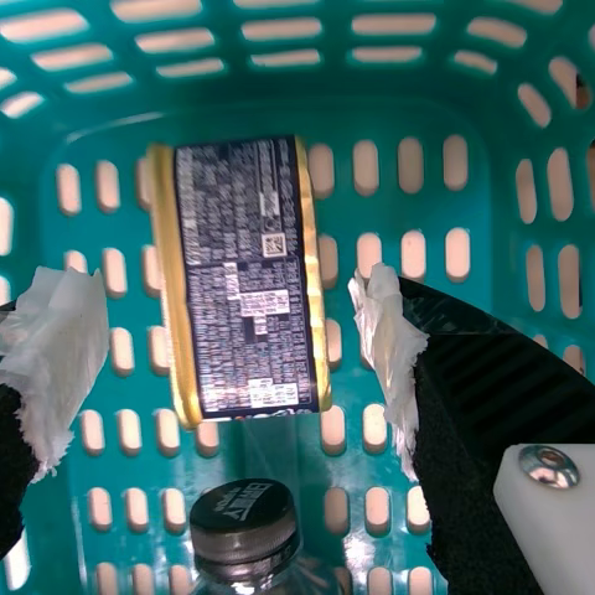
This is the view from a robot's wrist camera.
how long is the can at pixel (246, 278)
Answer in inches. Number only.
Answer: 3.5
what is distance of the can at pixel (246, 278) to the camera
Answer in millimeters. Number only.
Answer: 152
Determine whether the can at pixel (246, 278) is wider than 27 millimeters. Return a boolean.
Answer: true
